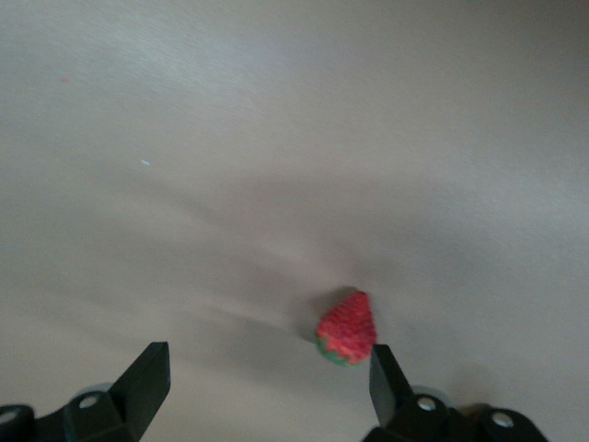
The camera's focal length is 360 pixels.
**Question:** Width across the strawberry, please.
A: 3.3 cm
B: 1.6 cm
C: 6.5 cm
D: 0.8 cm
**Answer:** A

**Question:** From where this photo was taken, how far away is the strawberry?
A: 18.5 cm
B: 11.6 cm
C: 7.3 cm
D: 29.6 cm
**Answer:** A

